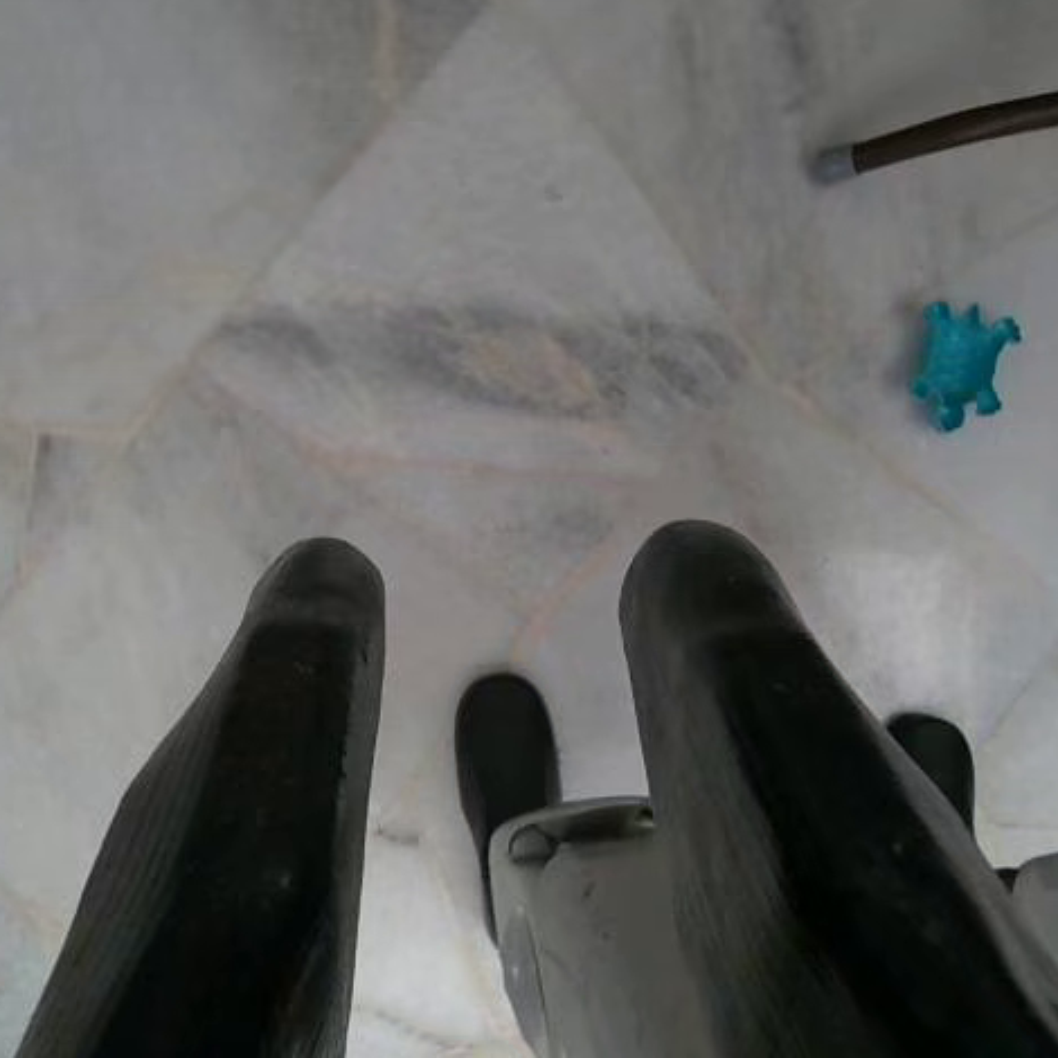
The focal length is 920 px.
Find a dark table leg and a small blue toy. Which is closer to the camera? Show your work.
Dark table leg: pixel (1002, 127), depth ~ 58.0 cm
Small blue toy: pixel (962, 361), depth ~ 64.4 cm
Compare the depths: 58.0 < 64.4
Closer: dark table leg
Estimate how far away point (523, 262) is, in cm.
66.7
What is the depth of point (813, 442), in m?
0.660
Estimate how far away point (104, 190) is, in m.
0.671
